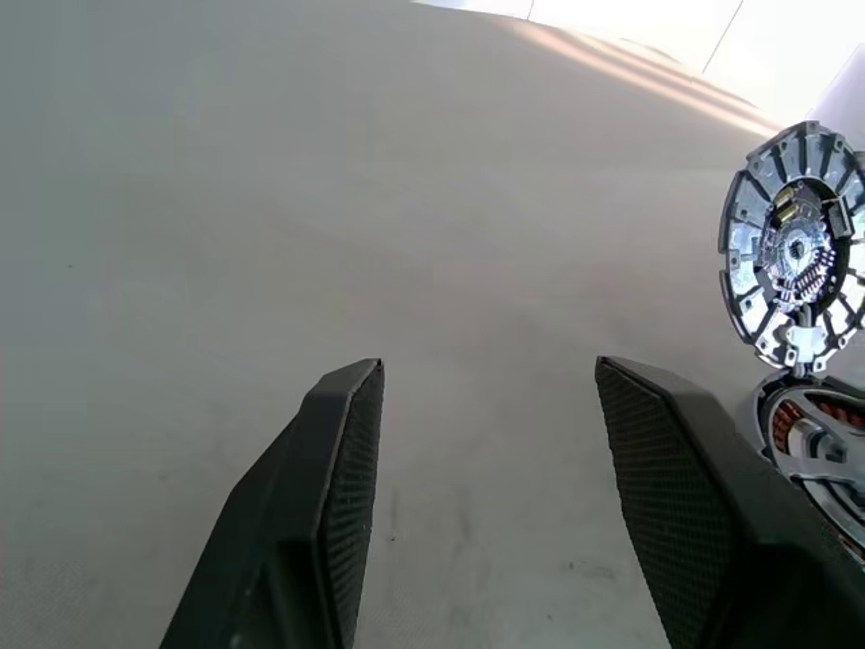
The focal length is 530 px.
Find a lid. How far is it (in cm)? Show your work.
Position in the image: (791, 242)
Edge pixels: (792, 127), (792, 371)
Apparent size = 371 − 127 = 244 px
Real size ≈ 8.4 cm
Distance from the camera = focal length × real size ÷ apparent size = 530 × 8.4 ÷ 244 = 18.2 cm
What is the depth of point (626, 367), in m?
0.091
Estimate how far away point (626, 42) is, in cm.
67.6
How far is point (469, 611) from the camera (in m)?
0.133
